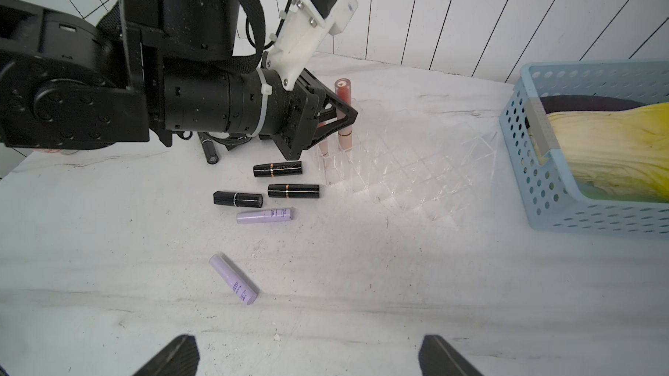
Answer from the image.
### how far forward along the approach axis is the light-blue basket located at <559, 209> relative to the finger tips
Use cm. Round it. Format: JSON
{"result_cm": 18}

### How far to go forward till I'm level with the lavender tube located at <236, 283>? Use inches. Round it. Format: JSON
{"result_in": 7}

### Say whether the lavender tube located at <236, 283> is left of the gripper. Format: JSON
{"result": true}

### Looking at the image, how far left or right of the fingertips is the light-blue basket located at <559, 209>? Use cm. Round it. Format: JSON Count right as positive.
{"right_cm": 28}

